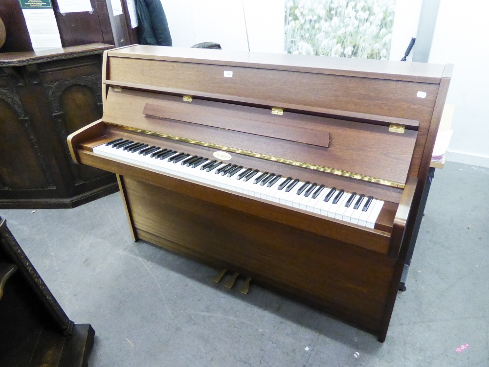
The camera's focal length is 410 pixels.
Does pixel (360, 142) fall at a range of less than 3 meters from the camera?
Yes

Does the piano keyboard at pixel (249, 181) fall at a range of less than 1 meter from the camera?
No

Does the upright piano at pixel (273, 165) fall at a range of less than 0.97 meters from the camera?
No

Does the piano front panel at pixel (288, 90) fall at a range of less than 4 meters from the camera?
Yes

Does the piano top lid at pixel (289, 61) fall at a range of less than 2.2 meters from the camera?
Yes

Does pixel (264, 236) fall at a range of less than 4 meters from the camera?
Yes

